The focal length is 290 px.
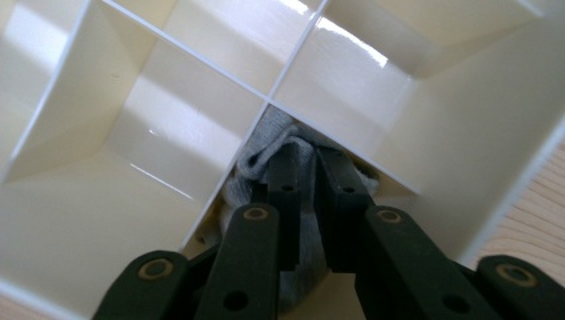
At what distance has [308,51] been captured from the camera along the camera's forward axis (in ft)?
0.419

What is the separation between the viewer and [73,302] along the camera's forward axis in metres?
0.071

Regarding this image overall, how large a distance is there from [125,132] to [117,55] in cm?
3.8

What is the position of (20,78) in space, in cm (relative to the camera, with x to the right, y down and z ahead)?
(-11.4, -3.6, 12.6)

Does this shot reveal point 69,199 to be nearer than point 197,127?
Yes

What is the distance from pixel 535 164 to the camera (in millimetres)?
65

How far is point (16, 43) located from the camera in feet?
0.404

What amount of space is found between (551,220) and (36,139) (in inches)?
9.04

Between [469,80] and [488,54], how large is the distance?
0.010 metres

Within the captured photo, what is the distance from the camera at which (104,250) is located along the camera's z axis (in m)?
0.090

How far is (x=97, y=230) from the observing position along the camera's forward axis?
0.096 metres

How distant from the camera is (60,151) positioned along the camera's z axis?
0.352 feet

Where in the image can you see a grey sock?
(307,243)

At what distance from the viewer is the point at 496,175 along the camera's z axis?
71mm

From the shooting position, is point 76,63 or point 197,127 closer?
point 76,63

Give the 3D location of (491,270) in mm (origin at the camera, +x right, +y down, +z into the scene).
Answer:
(40, 21, 55)

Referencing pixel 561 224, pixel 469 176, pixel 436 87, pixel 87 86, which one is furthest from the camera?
pixel 561 224

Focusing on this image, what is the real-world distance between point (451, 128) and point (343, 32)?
62 mm
